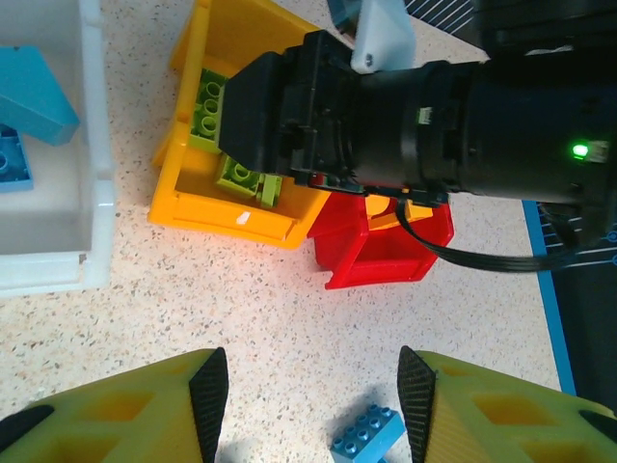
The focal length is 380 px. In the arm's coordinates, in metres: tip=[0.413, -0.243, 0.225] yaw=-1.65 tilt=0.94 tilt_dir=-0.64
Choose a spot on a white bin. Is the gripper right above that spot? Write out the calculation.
White bin: pixel (97, 145)
Where the gripper would land: (137, 347)
Error right in the picture ≈ -0.048 m
Error up in the picture ≈ 0.105 m
Picture right, in the arm's axes = (cos(yaw), sin(yaw)) = (cos(-1.65), sin(-1.65)) = (-0.079, -0.997)
Picture up, in the arm's axes = (-sin(yaw), cos(yaw)) = (0.997, -0.079)
Move = error right × picture right + error up × picture up = -0.048 × (-0.079, -0.997) + 0.105 × (0.997, -0.079) = (0.108, 0.040) m
Target = tip + move = (0.413, -0.243) + (0.108, 0.040) = (0.521, -0.203) m
Distance to move = √(0.108² + 0.040²) = 0.115 m
Lined up (within 0.02 m)? 0.115 ≥ 0.02, so no
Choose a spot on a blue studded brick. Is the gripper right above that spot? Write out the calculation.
Blue studded brick: pixel (365, 437)
Where the gripper would land: (137, 347)
Error right in the picture ≈ 0.185 m
Error up in the picture ≈ -0.073 m
Picture right, in the arm's axes = (cos(yaw), sin(yaw)) = (cos(-1.65), sin(-1.65)) = (-0.079, -0.997)
Picture up, in the arm's axes = (-sin(yaw), cos(yaw)) = (0.997, -0.079)
Move = error right × picture right + error up × picture up = 0.185 × (-0.079, -0.997) + (-0.073) × (0.997, -0.079) = (-0.087, -0.179) m
Target = tip + move = (0.413, -0.243) + (-0.087, -0.179) = (0.326, -0.422) m
Distance to move = √((-0.087)² + (-0.179)²) = 0.199 m
Lined up (within 0.02 m)? 0.199 ≥ 0.02, so no
